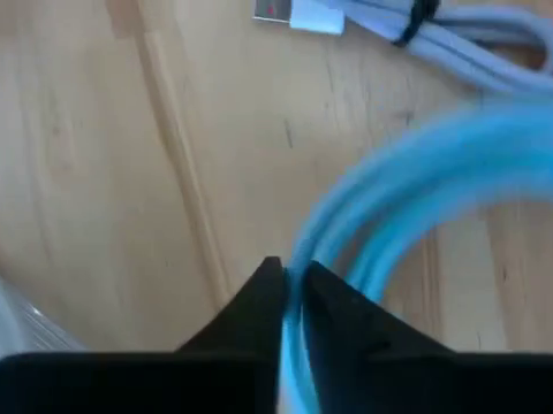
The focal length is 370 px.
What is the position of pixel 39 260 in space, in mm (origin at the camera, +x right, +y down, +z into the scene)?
(-98, 22, 148)

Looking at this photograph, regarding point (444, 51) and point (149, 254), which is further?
point (149, 254)

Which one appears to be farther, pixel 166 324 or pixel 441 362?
pixel 166 324

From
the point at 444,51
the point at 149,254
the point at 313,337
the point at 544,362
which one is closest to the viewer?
the point at 544,362

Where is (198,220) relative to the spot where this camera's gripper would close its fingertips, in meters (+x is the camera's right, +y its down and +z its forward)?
(-0.035, -0.015, 0.034)

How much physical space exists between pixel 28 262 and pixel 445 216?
16.5 centimetres

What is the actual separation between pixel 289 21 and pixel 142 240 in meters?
0.099

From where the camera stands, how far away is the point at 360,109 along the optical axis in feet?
0.455

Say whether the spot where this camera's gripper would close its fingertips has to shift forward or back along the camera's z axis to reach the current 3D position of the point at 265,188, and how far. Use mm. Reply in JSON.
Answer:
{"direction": "forward", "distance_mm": 33}

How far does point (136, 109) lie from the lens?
0.142 meters

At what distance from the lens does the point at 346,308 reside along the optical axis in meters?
0.074

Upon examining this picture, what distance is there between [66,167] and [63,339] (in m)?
0.071

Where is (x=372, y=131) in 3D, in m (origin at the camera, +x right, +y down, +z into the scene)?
(0.035, -0.028, 0.139)

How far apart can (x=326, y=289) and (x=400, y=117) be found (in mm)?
81

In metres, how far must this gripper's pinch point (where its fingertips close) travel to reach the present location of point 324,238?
0.027

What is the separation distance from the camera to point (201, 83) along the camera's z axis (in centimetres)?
14.0

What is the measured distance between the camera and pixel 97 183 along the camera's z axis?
0.475ft

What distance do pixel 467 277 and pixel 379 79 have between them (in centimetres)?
8.0

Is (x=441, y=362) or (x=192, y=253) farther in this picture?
(x=192, y=253)

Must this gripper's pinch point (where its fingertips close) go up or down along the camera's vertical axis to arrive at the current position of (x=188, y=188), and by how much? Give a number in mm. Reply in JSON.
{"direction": "up", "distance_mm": 28}

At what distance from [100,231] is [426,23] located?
13.9cm

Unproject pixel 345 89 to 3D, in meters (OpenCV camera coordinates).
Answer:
(0.025, -0.043, 0.138)

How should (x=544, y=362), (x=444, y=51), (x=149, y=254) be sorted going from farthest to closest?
(x=149, y=254)
(x=444, y=51)
(x=544, y=362)

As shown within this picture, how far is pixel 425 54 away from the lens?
0.126m

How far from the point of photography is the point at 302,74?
139mm

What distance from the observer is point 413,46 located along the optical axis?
125 millimetres

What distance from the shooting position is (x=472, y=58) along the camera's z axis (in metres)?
0.122
